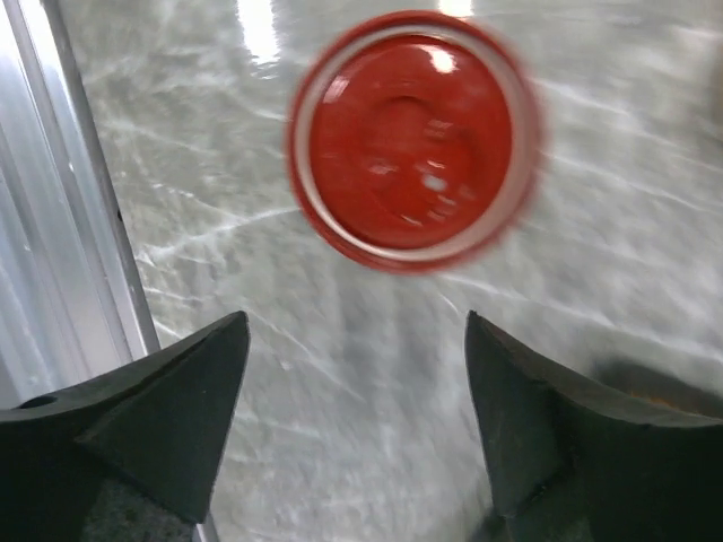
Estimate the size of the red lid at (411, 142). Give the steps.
Actual size: about 12.1 cm
Edge pixels: (298, 199), (526, 85)
Size in pixels = sqrt((526 - 298)^2 + (199 - 85)^2) = 255 px
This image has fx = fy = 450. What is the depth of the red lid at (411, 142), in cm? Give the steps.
Distance from the camera = focal length * actual size / size in pixels = 450 * 12.1 / 255 = 21.4 cm
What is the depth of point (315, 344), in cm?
26.0
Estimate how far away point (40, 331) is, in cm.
26.1
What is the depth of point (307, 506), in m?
0.307
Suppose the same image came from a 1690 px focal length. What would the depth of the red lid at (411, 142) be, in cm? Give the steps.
Distance from the camera = focal length * actual size / size in pixels = 1690 * 12.1 / 255 = 80.2 cm
